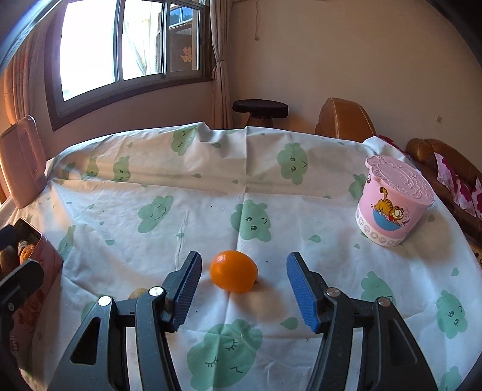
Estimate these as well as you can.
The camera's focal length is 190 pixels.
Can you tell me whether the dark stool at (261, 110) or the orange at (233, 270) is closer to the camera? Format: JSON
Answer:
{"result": "orange"}
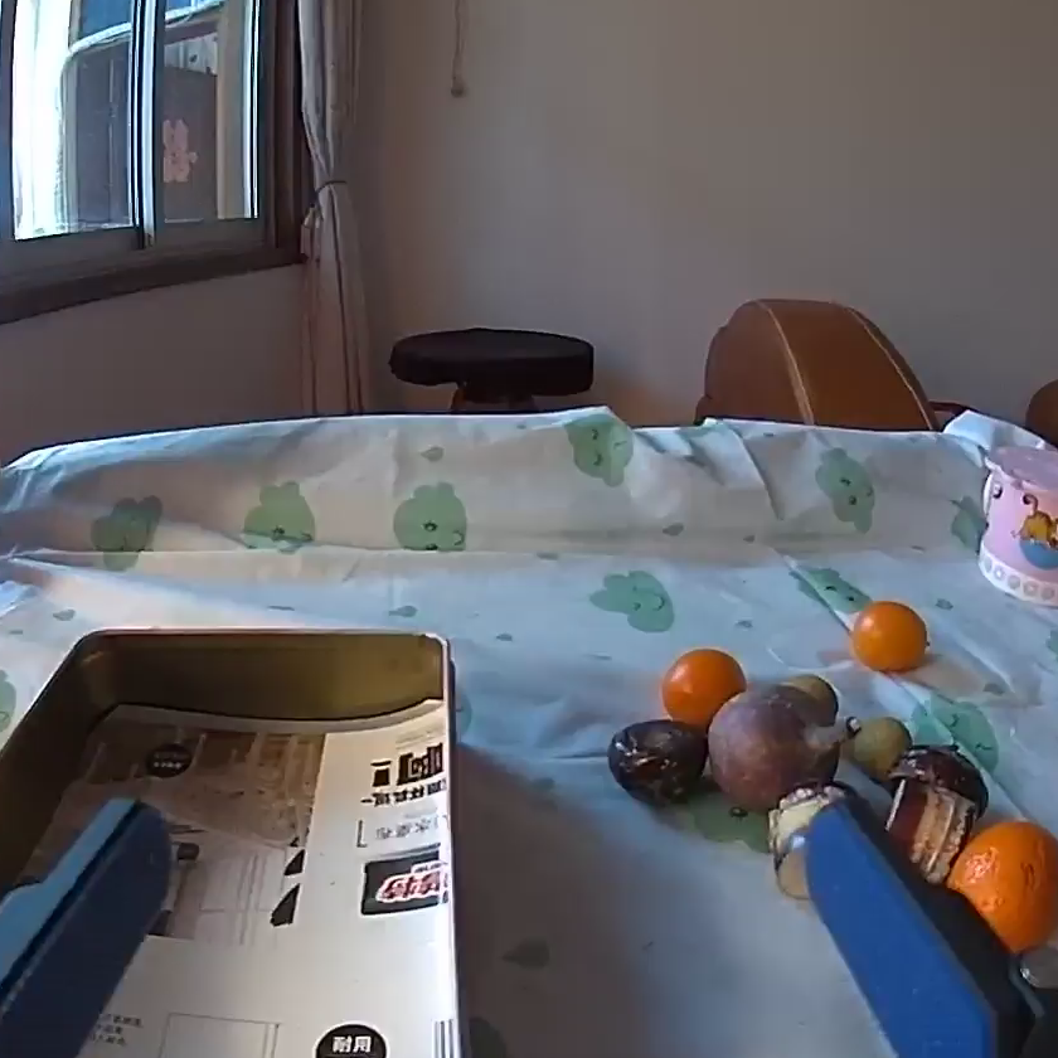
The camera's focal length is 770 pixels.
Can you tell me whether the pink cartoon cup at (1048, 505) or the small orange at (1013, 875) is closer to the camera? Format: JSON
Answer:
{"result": "small orange"}
